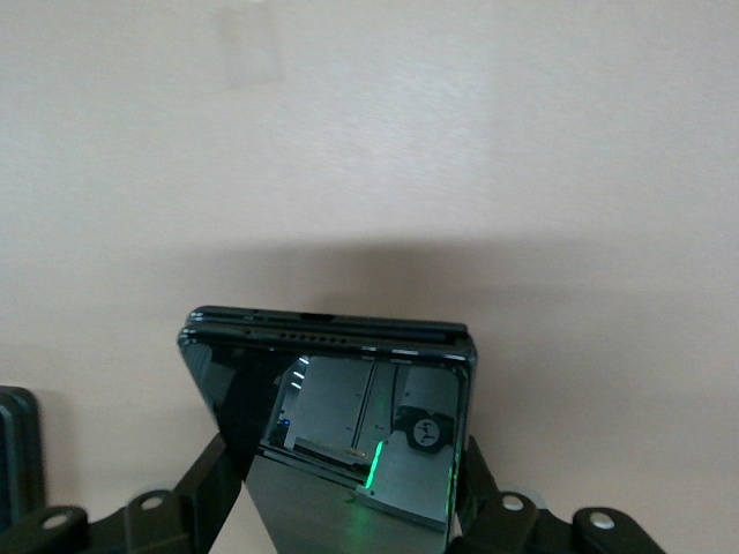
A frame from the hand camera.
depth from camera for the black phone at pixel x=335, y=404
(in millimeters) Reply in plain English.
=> Looking through the camera, the black phone at pixel x=335, y=404 is about 111 mm away.
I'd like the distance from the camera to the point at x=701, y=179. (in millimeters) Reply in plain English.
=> The camera is separated from the point at x=701, y=179 by 167 mm.
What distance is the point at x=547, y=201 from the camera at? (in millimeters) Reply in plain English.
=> Looking through the camera, the point at x=547, y=201 is about 171 mm away.
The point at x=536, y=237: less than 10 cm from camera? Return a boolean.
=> false
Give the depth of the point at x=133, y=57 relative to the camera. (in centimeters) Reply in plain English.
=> The range from the camera to the point at x=133, y=57 is 17.1 cm.
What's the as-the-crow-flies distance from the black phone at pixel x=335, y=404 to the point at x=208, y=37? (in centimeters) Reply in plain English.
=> Measured point to point, the black phone at pixel x=335, y=404 and the point at x=208, y=37 are 14.5 cm apart.
